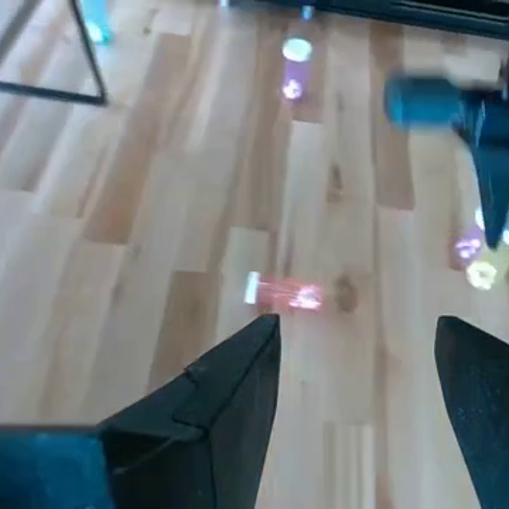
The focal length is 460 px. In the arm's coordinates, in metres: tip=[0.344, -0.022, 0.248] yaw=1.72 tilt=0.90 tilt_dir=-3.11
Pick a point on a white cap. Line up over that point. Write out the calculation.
White cap: at (296, 48)
Spot straight below the gripper: (292, 468)
Gap right in the image ~ -0.014 m
Gap up in the image ~ 0.379 m
Image right, in the arm's axes = (cos(yaw), sin(yaw)) = (cos(1.72), sin(1.72)) = (-0.149, 0.989)
Image up, in the arm's axes = (-sin(yaw), cos(yaw)) = (-0.989, -0.149)
Move = gap right * image right + gap up * image up = -0.014 * (-0.149, 0.989) + 0.379 * (-0.989, -0.149) = (-0.373, -0.070) m
Goal = tip + move = (0.344, -0.022) + (-0.373, -0.070) = (-0.029, -0.092) m
Distance to move = sqrt((-0.373)**2 + (-0.070)**2) = 0.380 m
Lined up before moving (within 0.02 m)? 0.380 >= 0.02, so no
